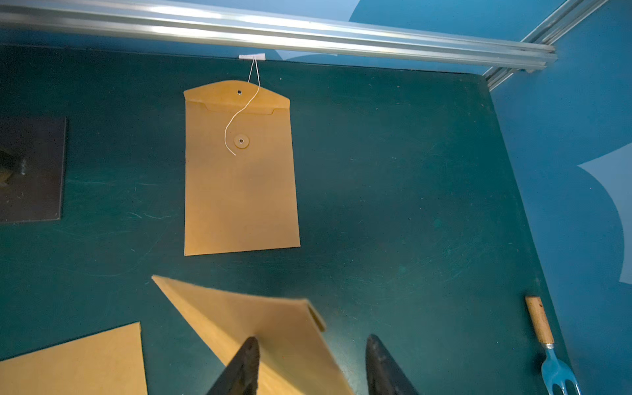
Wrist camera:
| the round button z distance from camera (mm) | 368 |
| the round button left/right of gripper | left |
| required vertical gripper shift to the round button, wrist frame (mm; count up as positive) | 25 |
